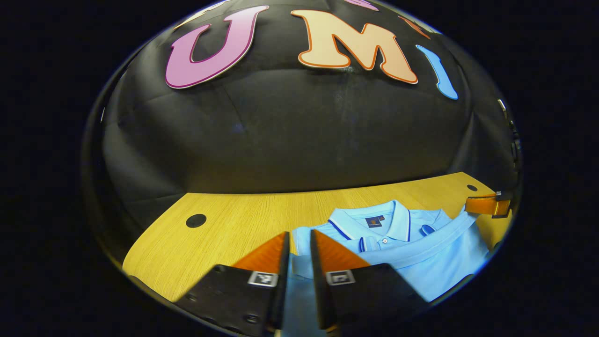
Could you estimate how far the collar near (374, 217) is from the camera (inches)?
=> Approximately 10 in.
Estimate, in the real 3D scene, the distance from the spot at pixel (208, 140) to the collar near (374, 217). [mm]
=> Approximately 416 mm.
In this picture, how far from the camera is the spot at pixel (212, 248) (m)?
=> Approximately 0.19 m.
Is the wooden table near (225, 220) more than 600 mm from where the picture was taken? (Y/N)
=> N.
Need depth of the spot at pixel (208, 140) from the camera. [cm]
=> Approximately 31 cm.
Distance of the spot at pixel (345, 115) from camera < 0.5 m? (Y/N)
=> Y.
